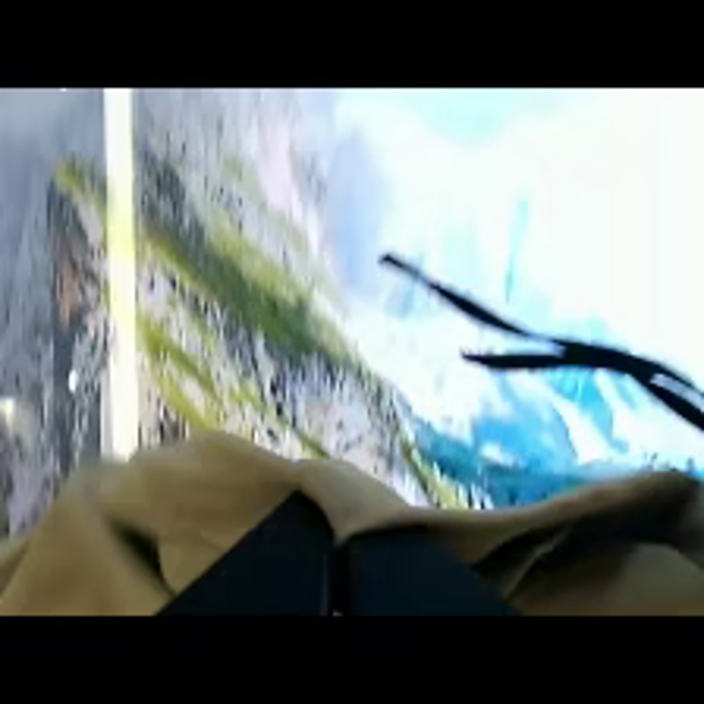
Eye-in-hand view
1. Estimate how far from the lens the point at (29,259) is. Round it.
55 centimetres
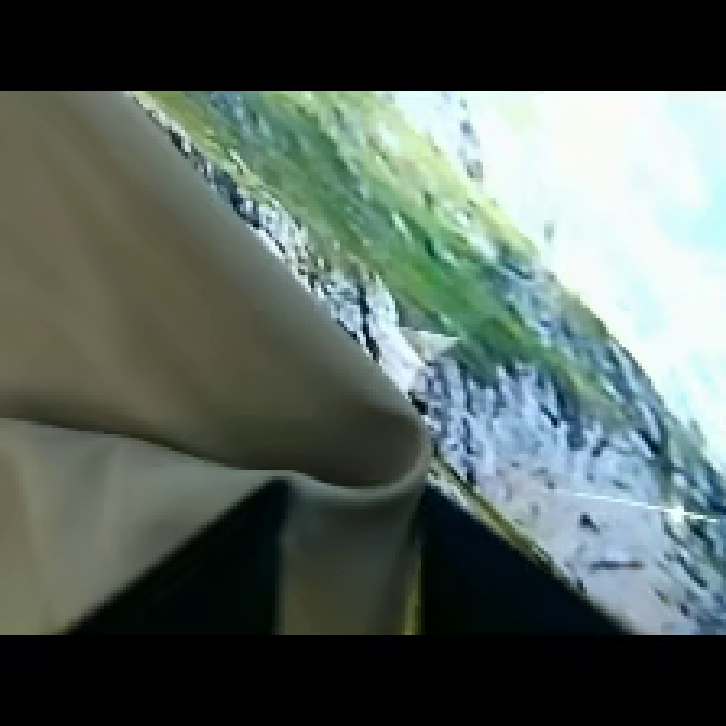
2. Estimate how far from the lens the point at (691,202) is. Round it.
13 centimetres
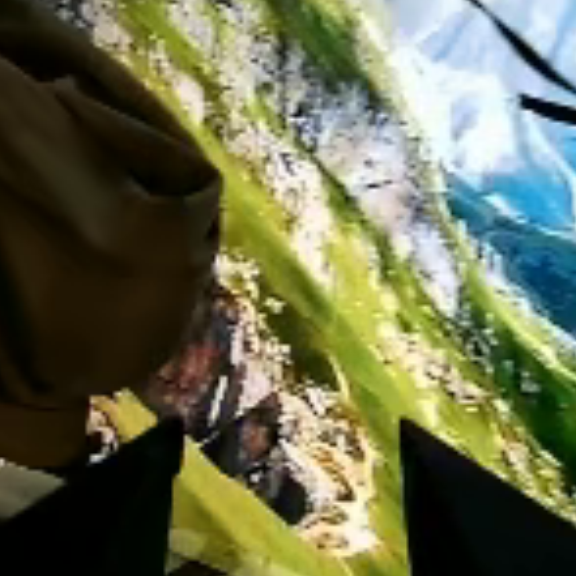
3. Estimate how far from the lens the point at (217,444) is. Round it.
53 centimetres
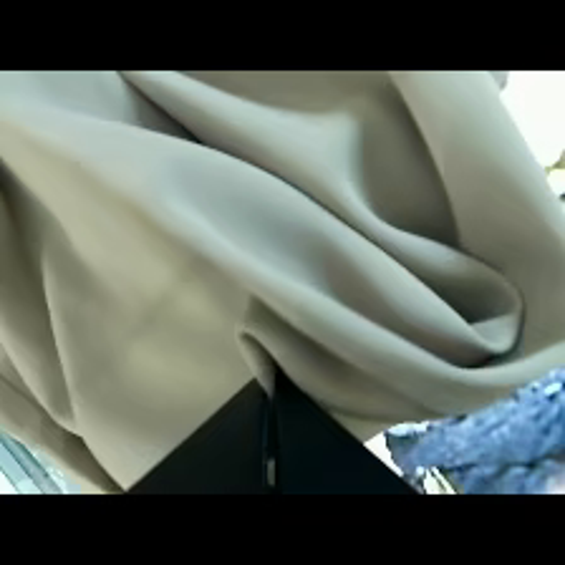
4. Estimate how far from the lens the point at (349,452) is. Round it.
12 centimetres
